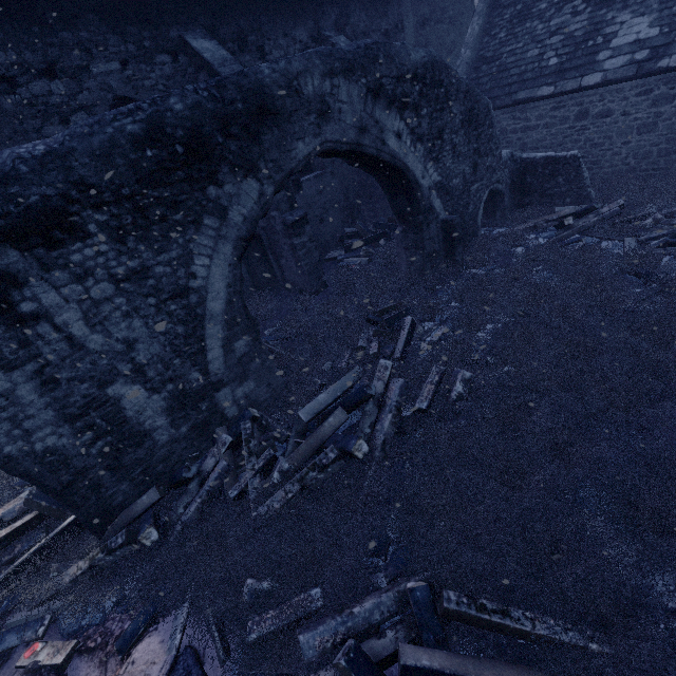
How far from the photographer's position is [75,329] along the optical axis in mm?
3770

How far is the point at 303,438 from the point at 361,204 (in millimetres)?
9435

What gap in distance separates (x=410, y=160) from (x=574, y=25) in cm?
865

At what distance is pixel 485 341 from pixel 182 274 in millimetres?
4984

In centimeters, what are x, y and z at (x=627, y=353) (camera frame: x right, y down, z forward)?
(407, 22, 475)

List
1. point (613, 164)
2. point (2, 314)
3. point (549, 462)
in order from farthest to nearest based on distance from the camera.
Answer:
point (613, 164)
point (549, 462)
point (2, 314)

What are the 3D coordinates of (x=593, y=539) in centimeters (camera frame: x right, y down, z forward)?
(253, 199, 335)

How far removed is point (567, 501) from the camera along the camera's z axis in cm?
362

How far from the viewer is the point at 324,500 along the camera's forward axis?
4.05 meters

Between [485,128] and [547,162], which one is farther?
[547,162]

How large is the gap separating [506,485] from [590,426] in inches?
58.5

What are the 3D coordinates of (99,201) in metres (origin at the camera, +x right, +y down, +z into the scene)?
(-2.55, -1.46, 3.61)

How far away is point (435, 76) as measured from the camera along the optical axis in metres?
6.45

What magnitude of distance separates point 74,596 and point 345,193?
37.9ft

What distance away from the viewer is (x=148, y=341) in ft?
14.2

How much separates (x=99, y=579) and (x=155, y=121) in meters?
5.41

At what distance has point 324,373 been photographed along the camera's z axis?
6.47m

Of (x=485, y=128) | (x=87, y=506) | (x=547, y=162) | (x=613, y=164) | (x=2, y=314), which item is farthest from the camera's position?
(x=613, y=164)

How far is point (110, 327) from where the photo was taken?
4023 mm

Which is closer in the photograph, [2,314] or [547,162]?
[2,314]

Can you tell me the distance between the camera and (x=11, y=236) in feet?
10.5

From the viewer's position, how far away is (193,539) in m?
3.92

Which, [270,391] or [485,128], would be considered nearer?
[270,391]
